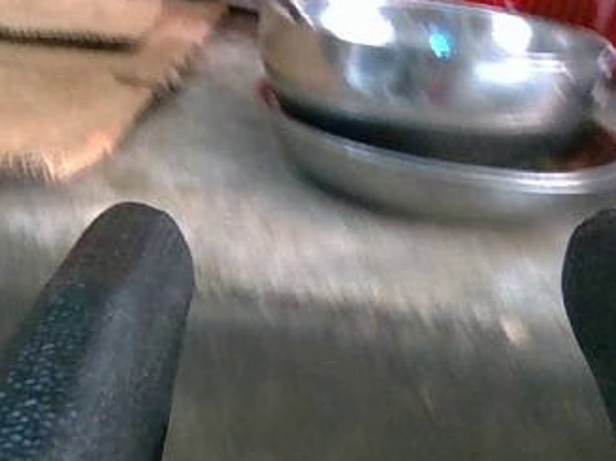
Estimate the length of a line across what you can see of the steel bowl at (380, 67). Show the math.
True size ≈ 13.7 cm
Opposite edges: (261, 48), (601, 105)
Apparent size = √((601 − 261)² + (105 − 48)²) = 345 px
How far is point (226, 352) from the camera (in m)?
0.235
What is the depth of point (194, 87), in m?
0.427
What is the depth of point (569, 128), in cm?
29.2
